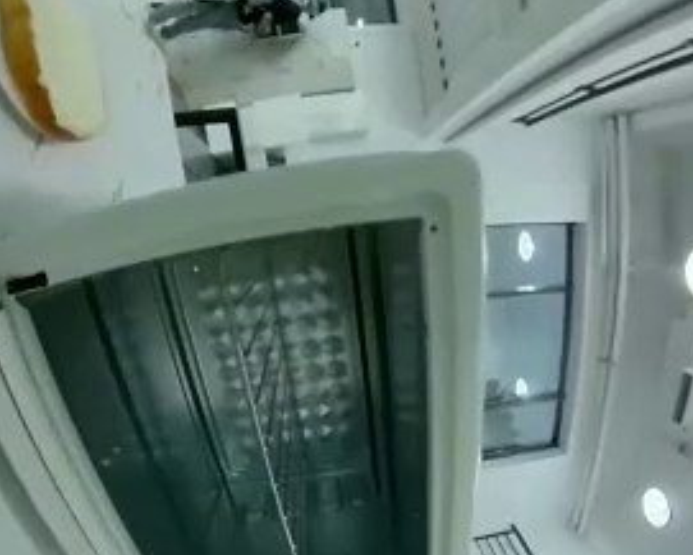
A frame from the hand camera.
estimated 3D distance, the spot at pixel (676, 300) to the spot at pixel (85, 249) (meters): 5.21
the spot at pixel (551, 185)/the spot at pixel (85, 249) closer to camera: spot at pixel (85, 249)
the spot at pixel (676, 300) or the spot at pixel (441, 367) farther away: spot at pixel (676, 300)
